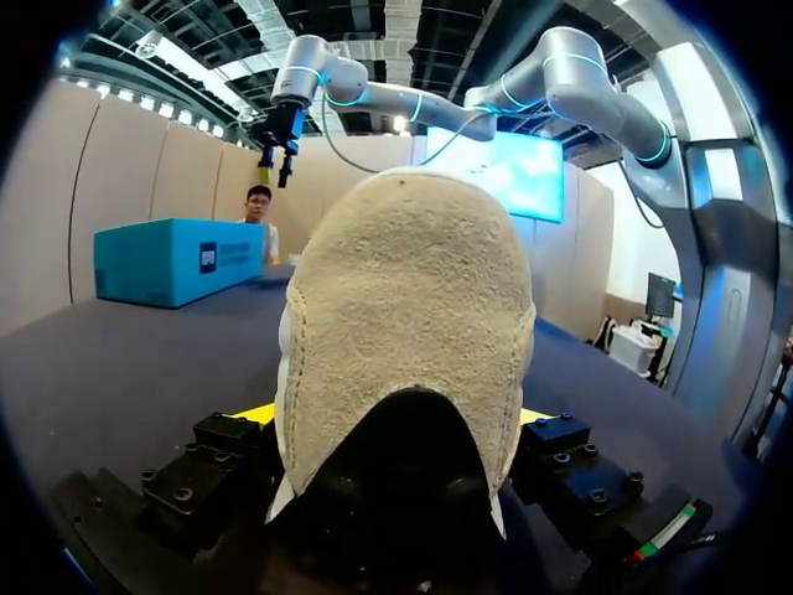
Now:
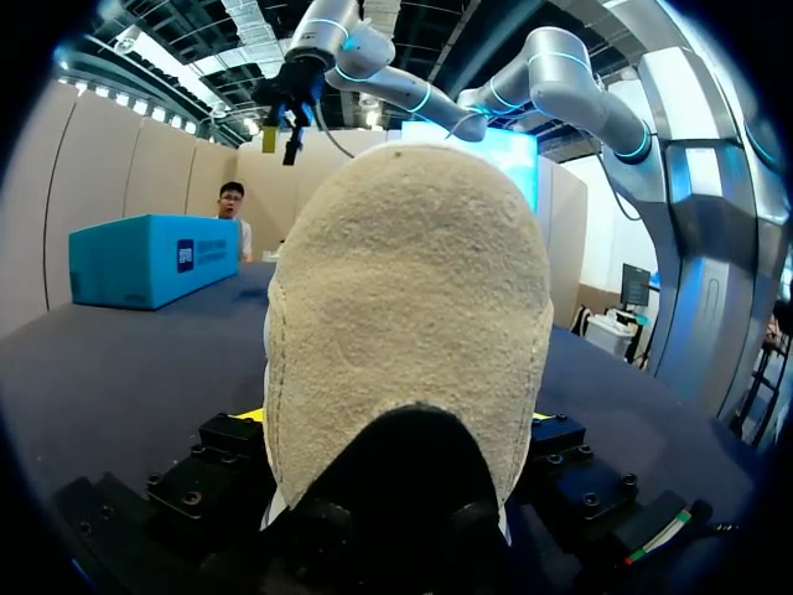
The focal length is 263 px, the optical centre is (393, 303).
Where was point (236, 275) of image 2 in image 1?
[259, 278]
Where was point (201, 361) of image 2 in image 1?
[214, 358]
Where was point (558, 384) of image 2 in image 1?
[566, 393]
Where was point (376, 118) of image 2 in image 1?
[403, 123]
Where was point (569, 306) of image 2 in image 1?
[595, 317]
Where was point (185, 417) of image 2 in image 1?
[192, 408]
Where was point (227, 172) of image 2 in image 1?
[254, 176]
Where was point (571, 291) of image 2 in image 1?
[598, 301]
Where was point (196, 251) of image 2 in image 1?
[219, 253]
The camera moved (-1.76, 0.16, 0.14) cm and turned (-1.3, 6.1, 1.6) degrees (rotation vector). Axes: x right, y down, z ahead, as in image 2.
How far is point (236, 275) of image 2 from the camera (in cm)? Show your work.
In image 1: (259, 278)
Lens distortion: too large to triangulate
Estimated depth ~ 56.2 cm
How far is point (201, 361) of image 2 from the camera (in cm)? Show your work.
In image 1: (214, 358)
Lens distortion: too large to triangulate
Estimated depth ~ 17.8 cm
